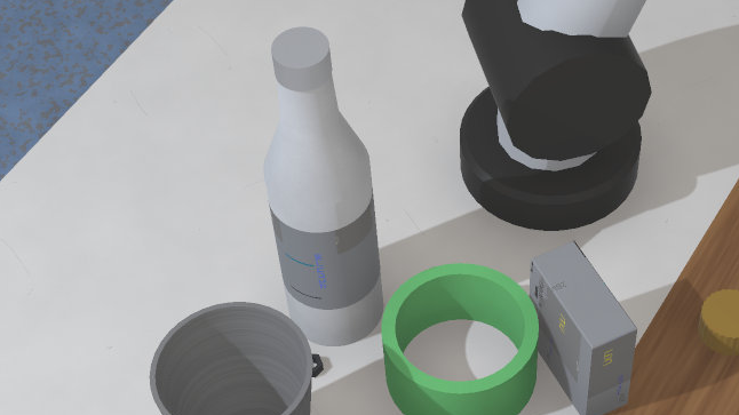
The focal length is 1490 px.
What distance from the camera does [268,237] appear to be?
0.980m

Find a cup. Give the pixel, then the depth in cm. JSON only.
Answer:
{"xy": [236, 393], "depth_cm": 86.3}

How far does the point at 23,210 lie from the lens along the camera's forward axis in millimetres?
1008

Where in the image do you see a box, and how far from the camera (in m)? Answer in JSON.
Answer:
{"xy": [582, 330], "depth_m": 0.821}

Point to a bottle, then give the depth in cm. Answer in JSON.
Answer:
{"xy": [320, 199], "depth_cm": 81.3}

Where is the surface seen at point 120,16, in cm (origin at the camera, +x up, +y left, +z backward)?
(27.5, 35.8, -214.9)

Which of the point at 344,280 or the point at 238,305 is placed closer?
the point at 238,305

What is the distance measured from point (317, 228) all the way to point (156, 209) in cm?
20.6

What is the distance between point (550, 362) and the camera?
0.894 metres

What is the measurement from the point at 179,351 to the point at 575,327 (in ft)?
0.721

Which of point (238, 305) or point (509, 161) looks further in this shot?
point (509, 161)

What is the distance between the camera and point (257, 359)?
843 mm

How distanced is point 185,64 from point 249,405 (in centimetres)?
31.3

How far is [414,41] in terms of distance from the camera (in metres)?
1.086

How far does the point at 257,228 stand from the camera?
3.234ft

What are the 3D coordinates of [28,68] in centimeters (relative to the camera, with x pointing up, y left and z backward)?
(19.5, 47.8, -209.4)

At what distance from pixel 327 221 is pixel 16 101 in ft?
4.336

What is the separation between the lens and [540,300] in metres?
0.867

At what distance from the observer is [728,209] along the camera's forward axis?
3.183ft
